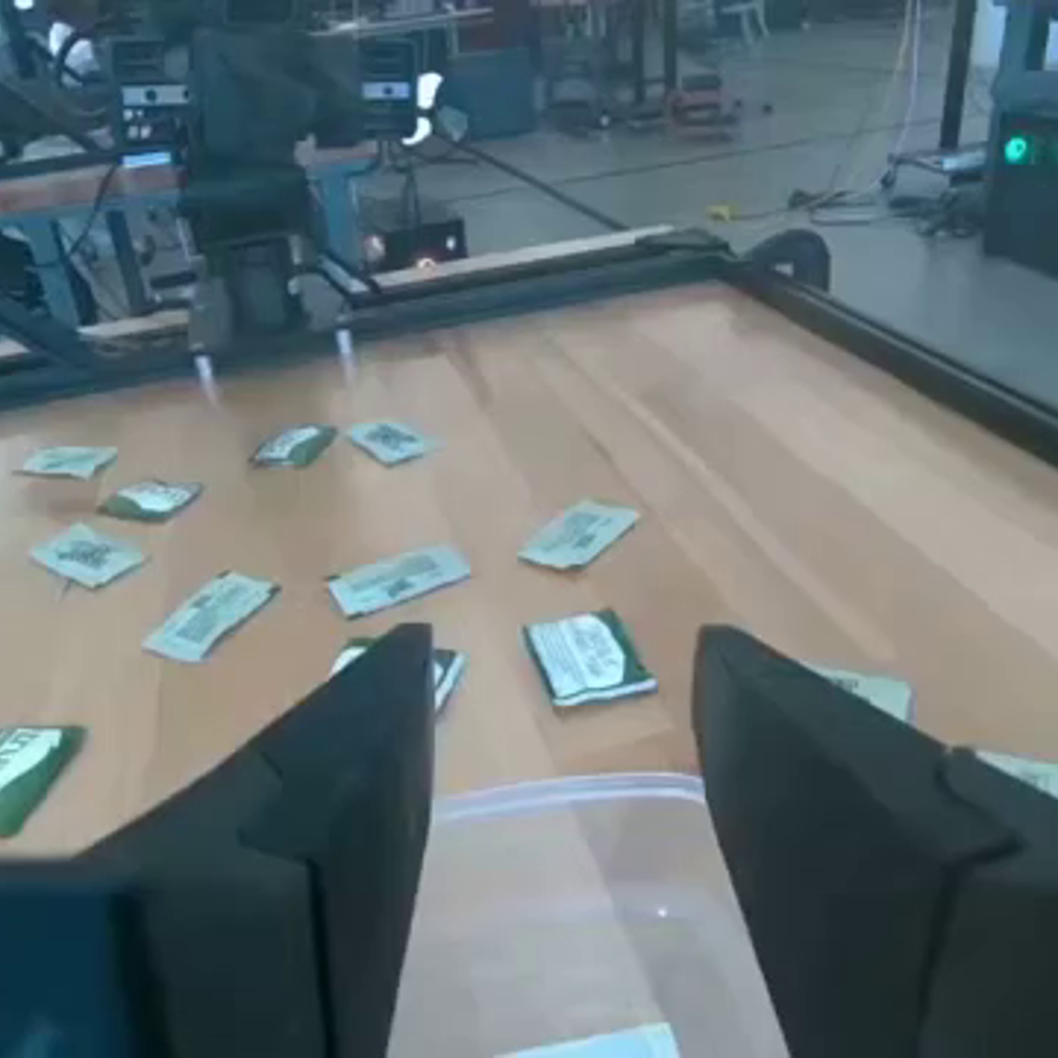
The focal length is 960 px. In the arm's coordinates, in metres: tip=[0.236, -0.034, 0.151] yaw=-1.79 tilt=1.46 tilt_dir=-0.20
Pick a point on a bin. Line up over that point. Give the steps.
Bin: at (542, 880)
Where the gripper would land: below the image
Error right in the image ~ -0.009 m
Error up in the image ~ 0.122 m
Image right, in the arm's axes = (cos(yaw), sin(yaw)) = (cos(-1.79), sin(-1.79)) = (-0.217, -0.976)
Image up, in the arm's axes = (-sin(yaw), cos(yaw)) = (0.976, -0.217)
Move = error right * image right + error up * image up = -0.009 * (-0.217, -0.976) + 0.122 * (0.976, -0.217) = (0.121, -0.018) m
Target = tip + move = (0.236, -0.034) + (0.121, -0.018) = (0.357, -0.052) m
Length of the move = sqrt(0.121**2 + (-0.018)**2) = 0.122 m
Lined up before moving (within 0.02 m)? 0.122 >= 0.02, so no
